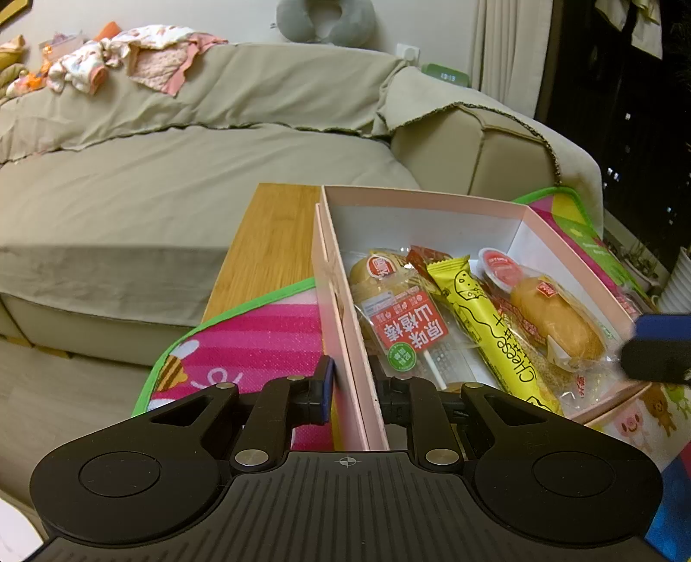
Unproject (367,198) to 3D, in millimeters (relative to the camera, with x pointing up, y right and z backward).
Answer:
(66, 16, -239)

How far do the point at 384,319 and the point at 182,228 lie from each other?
390 millimetres

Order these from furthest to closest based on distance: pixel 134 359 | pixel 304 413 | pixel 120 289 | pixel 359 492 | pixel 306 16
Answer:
1. pixel 306 16
2. pixel 134 359
3. pixel 120 289
4. pixel 304 413
5. pixel 359 492

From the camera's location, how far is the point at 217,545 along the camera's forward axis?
0.035 metres

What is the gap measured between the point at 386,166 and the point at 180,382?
62.7 cm

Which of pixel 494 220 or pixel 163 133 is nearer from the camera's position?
pixel 494 220

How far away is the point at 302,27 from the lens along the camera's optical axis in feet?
2.576

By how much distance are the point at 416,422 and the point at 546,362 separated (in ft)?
0.482

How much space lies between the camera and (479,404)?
0.079 m

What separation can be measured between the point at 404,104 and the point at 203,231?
51.7 centimetres

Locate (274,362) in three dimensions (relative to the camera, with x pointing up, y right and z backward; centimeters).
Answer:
(-4.4, -4.1, -18.0)

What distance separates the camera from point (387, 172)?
0.642m

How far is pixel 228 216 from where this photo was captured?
0.468 meters

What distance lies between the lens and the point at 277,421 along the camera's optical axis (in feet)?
0.241

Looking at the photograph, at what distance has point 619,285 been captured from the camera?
12.24 inches

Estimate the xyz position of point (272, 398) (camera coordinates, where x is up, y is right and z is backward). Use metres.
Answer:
(-0.031, -0.021, -0.085)

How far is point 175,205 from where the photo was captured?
47.2cm

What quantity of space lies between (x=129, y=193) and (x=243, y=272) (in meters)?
0.426

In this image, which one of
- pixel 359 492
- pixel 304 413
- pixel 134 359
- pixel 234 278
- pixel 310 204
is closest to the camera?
pixel 359 492

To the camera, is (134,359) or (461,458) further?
(134,359)

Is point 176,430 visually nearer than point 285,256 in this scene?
Yes

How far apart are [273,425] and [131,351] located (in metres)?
0.699

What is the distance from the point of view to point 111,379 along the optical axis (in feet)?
2.063
